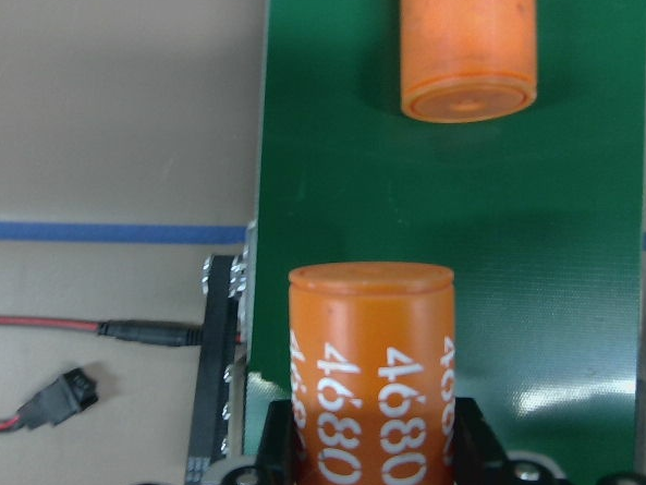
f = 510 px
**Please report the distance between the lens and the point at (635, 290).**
Maybe 187 mm.

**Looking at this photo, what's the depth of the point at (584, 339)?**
Looks like 188 mm.

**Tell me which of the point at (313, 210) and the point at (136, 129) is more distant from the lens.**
The point at (136, 129), it's more distant.

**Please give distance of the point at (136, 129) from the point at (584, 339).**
237 mm

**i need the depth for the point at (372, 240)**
Looks like 194 mm.

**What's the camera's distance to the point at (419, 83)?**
The depth is 172 mm.

